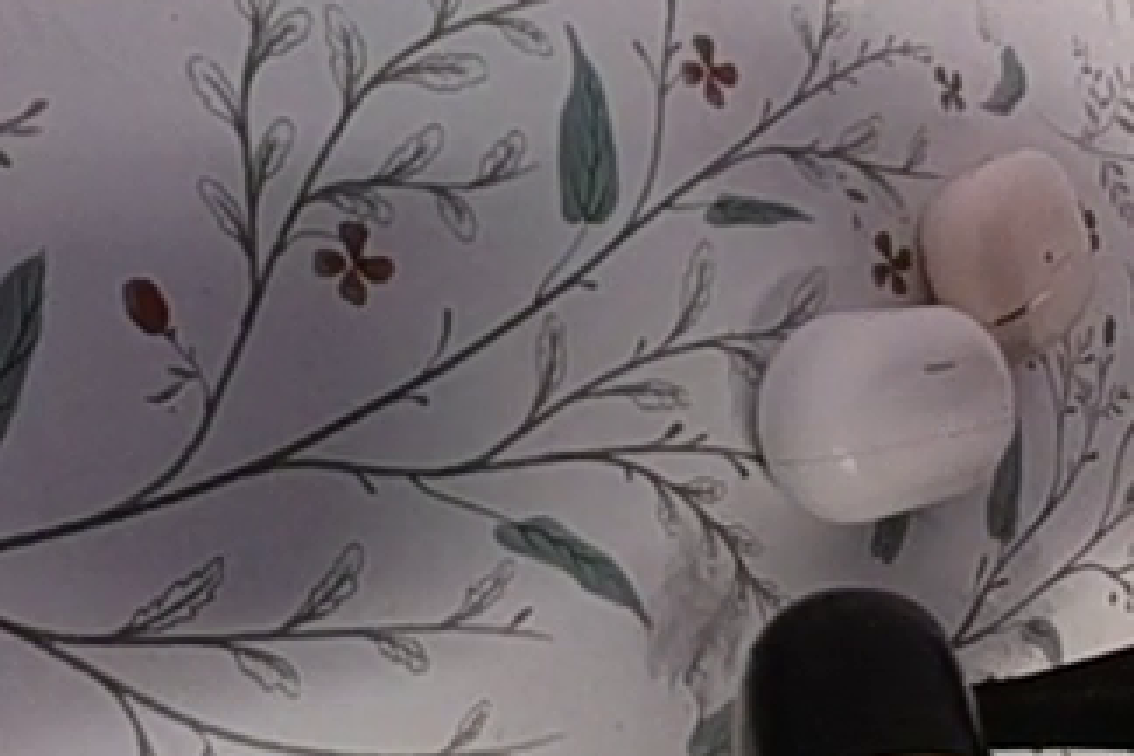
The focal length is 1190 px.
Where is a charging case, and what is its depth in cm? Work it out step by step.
Location: (883, 407)
Opposite edges: (875, 312), (898, 514)
Apparent size = √((898 − 875)² + (514 − 312)²) = 203 px
Actual size ≈ 3.8 cm
Distance from the camera = focal length × actual size / apparent size = 1190 × 3.8 / 203 = 22.3 cm
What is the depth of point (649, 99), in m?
0.22
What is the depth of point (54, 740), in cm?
13.7
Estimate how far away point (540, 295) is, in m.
0.20
